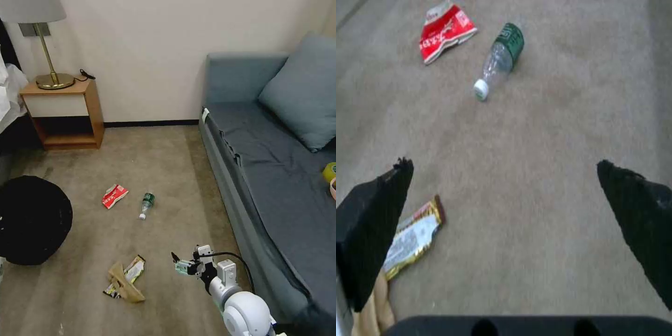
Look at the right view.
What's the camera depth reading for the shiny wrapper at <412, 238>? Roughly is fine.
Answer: approximately 35 cm
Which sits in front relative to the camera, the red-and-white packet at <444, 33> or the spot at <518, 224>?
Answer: the spot at <518, 224>
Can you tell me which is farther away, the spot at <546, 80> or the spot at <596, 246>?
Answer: the spot at <546, 80>
